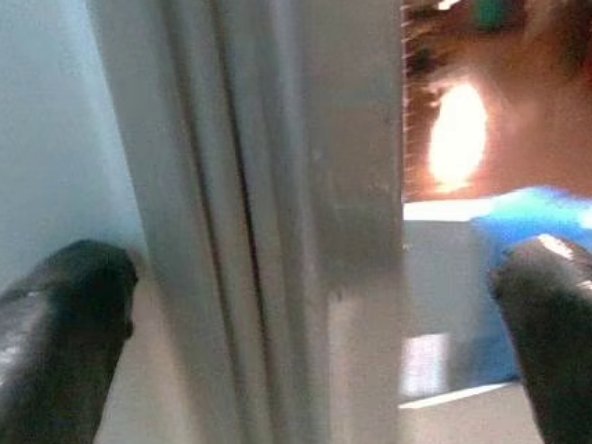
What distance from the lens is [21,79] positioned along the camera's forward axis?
0.079 metres

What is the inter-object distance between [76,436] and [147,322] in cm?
2.8

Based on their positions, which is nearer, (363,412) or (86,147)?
(86,147)

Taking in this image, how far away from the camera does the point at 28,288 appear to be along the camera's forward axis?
7.3 centimetres

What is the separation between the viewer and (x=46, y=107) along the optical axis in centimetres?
8.1

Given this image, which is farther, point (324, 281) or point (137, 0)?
point (324, 281)

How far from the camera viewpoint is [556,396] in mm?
82

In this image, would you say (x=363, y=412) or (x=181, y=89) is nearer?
(x=181, y=89)

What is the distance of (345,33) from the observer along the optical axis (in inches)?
3.25

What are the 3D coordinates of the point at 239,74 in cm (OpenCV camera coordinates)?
(-0.8, -2.2, 8.1)

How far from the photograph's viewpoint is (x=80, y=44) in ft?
0.252

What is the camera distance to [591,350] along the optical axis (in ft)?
0.239

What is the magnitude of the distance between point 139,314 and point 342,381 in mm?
45

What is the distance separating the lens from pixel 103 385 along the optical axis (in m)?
0.087

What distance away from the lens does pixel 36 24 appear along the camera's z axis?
7.6 cm

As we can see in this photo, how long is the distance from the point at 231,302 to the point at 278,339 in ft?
0.045

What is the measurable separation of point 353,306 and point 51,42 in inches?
2.75

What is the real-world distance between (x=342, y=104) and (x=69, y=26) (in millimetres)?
41

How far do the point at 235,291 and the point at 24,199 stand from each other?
38 millimetres

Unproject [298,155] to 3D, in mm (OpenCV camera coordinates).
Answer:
(0, -10, 87)

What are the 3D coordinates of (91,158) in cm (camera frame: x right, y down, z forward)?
(-3.2, -1.0, 8.5)
